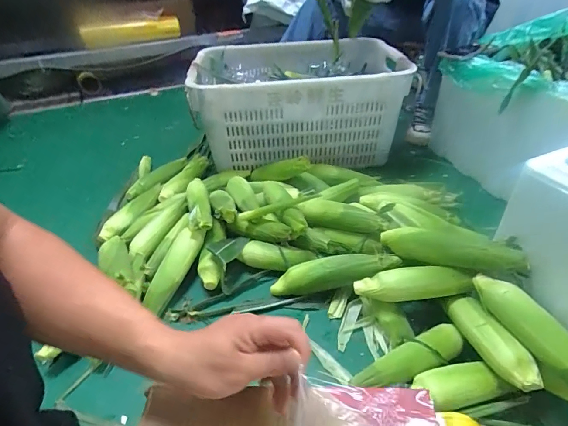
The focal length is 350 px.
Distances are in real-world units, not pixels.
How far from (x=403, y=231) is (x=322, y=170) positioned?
1.251 feet

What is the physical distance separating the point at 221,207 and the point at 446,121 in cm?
77.0

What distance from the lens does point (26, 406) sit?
31.4 centimetres

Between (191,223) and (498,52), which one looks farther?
(498,52)

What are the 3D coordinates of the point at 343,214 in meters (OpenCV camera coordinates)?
(0.127, 0.004, 0.743)

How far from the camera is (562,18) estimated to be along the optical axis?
0.943m

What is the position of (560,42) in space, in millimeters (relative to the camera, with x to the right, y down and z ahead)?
(800, -492, 1010)

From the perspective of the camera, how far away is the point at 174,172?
3.471 feet

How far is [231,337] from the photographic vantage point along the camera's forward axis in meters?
0.320

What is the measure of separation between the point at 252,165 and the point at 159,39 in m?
1.036

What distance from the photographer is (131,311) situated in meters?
0.338

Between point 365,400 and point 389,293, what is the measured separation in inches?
11.87

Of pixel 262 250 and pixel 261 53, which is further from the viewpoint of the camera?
pixel 261 53

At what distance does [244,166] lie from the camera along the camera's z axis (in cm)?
102.9

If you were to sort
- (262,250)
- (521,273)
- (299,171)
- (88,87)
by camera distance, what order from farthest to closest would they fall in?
(88,87) → (299,171) → (262,250) → (521,273)

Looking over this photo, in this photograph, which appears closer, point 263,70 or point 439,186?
point 439,186

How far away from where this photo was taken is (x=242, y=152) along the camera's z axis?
1005mm

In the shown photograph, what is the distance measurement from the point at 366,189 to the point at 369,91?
9.90 inches

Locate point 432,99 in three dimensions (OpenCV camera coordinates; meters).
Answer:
(0.489, -0.373, 1.148)

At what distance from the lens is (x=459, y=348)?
0.558 m

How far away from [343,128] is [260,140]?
0.771 ft

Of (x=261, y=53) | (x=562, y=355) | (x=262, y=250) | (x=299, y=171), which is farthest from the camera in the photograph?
(x=261, y=53)

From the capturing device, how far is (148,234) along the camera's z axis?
32.60 inches
